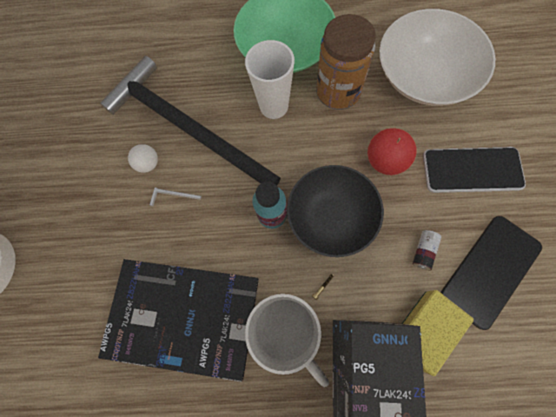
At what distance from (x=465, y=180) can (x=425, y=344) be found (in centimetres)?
24.8

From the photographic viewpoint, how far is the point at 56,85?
622mm

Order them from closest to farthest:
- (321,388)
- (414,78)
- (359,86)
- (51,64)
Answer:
(321,388) < (359,86) < (414,78) < (51,64)

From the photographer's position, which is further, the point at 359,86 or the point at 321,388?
the point at 359,86

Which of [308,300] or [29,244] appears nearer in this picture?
[308,300]

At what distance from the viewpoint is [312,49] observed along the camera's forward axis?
0.61 m

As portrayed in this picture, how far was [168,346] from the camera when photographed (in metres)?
0.48

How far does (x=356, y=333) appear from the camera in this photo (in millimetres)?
334

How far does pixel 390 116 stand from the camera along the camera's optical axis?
578mm

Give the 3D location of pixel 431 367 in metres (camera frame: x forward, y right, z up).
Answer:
(0.438, 0.187, -0.194)

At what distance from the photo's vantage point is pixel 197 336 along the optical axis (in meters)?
0.48

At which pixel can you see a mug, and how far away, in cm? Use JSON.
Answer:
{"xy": [285, 336], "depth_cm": 48.8}

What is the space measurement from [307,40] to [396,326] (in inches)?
19.51

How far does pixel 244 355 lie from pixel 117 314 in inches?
7.26

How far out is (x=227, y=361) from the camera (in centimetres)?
47.1

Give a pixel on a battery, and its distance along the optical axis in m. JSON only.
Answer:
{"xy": [426, 250], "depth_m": 0.490}

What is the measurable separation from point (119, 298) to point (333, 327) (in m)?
0.30

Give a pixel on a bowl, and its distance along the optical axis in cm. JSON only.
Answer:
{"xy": [437, 56], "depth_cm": 60.0}

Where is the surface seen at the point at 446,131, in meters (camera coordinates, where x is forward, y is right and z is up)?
(0.566, 0.265, 0.121)

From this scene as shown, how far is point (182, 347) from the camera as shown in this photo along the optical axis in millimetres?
478
